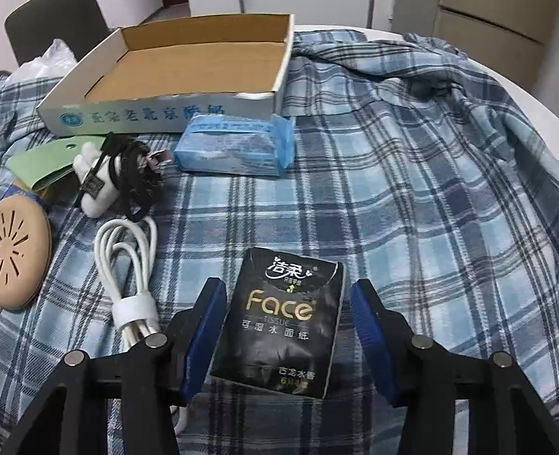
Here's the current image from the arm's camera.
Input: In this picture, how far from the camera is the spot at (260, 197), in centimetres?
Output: Maybe 18.3 cm.
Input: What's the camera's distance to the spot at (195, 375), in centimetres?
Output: About 7.3 cm from the camera.
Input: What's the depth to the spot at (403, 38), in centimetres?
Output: 35.8 cm or so.
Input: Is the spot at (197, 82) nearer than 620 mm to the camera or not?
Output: Yes.
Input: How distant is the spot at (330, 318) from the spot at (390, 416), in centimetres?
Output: I'd say 5.9 cm.
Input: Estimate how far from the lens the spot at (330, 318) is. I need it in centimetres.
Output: 12.0 cm or so.
